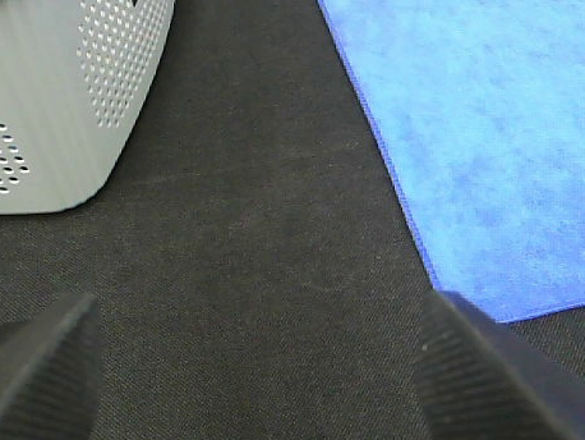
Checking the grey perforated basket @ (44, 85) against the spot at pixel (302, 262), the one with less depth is the grey perforated basket @ (44, 85).
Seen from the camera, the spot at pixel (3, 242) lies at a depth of 0.434 m.
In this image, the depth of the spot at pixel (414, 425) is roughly 0.365 m.
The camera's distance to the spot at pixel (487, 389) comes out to 0.095 m.
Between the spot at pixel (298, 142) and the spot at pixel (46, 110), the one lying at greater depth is the spot at pixel (298, 142).
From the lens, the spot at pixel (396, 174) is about 0.471 m away.
